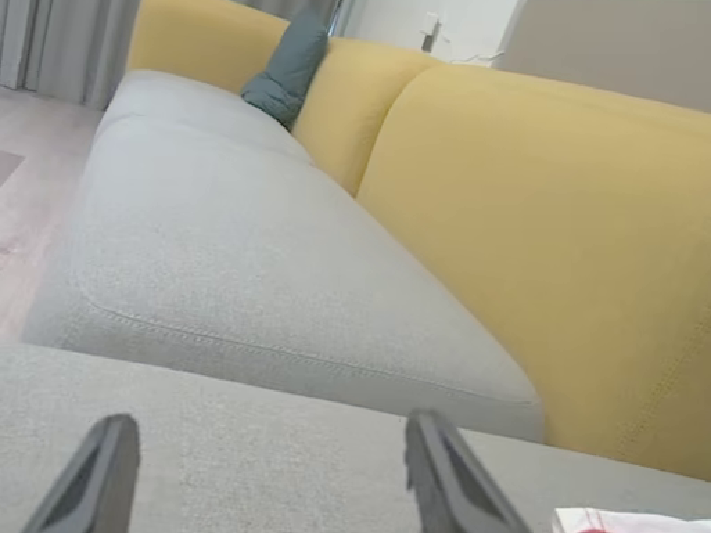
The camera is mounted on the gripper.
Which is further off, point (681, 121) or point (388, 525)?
point (681, 121)

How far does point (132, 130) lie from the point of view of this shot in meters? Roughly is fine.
1.3 meters

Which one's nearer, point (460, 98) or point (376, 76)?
point (460, 98)

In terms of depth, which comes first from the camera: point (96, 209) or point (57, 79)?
point (96, 209)

